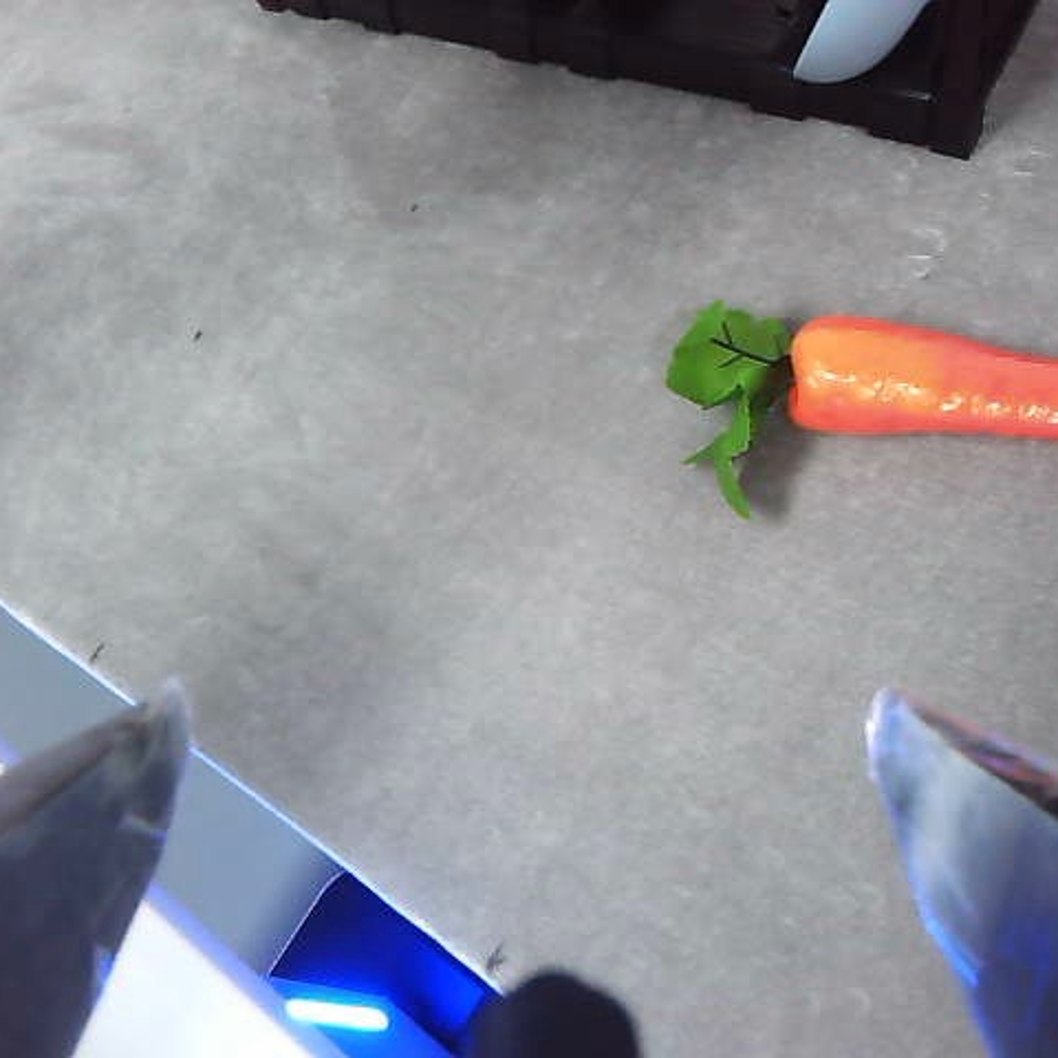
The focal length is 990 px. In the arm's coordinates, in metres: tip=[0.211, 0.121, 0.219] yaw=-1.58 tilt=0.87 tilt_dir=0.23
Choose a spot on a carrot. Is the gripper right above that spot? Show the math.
Carrot: at (869, 375)
Spot straight below the gripper: (707, 900)
Offset right in the image ≈ 0.069 m
Offset up in the image ≈ 0.157 m
Image right, in the arm's axes = (cos(yaw), sin(yaw)) = (cos(-1.58), sin(-1.58)) = (-0.009, -1.000)
Image up, in the arm's axes = (-sin(yaw), cos(yaw)) = (1.000, -0.009)
Move = offset right × image right + offset up × image up = 0.069 × (-0.009, -1.000) + 0.157 × (1.000, -0.009) = (0.156, -0.070) m
Goal = tip + move = (0.211, 0.121) + (0.156, -0.070) = (0.367, 0.051) m
Length of the move = √(0.156² + (-0.070)²) = 0.171 m
Lined up (within 0.02 m)? 0.171 ≥ 0.02, so no
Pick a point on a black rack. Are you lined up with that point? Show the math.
Black rack: at (732, 49)
Spot straight below the gripper: (707, 900)
Offset right in the image ≈ 0.036 m
Offset up in the image ≈ 0.328 m
Image right, in the arm's axes = (cos(yaw), sin(yaw)) = (cos(-1.58), sin(-1.58)) = (-0.009, -1.000)
Image up, in the arm's axes = (-sin(yaw), cos(yaw)) = (1.000, -0.009)
Move = offset right × image right + offset up × image up = 0.036 × (-0.009, -1.000) + 0.328 × (1.000, -0.009) = (0.328, -0.039) m
Goal = tip + move = (0.211, 0.121) + (0.328, -0.039) = (0.539, 0.082) m
Length of the move = √(0.328² + (-0.039)²) = 0.330 m
Lined up (within 0.02 m)? 0.330 ≥ 0.02, so no
